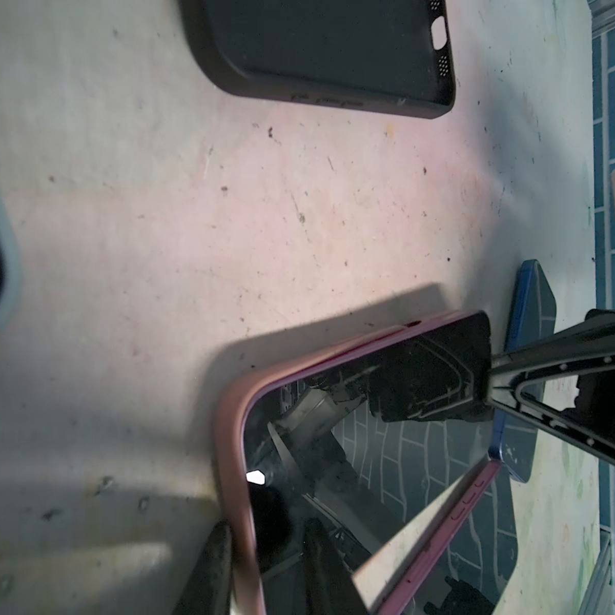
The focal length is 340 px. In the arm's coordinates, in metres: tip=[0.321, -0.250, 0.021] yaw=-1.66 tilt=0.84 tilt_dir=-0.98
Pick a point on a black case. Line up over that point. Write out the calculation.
Black case: pixel (347, 54)
Spot straight below the gripper: (264, 536)
Error right in the image ≈ 0.043 m
Error up in the image ≈ 0.148 m
Image right, in the arm's axes = (cos(yaw), sin(yaw)) = (cos(-1.66), sin(-1.66)) = (-0.089, -0.996)
Image up, in the arm's axes = (-sin(yaw), cos(yaw)) = (0.996, -0.089)
Move = error right * image right + error up * image up = 0.043 * (-0.089, -0.996) + 0.148 * (0.996, -0.089) = (0.144, -0.056) m
New position = tip + move = (0.321, -0.250) + (0.144, -0.056) = (0.465, -0.306) m
Distance to move = sqrt(0.144^2 + (-0.056)^2) = 0.155 m
Lined up before moving (within 0.02 m)? 0.155 >= 0.02, so no
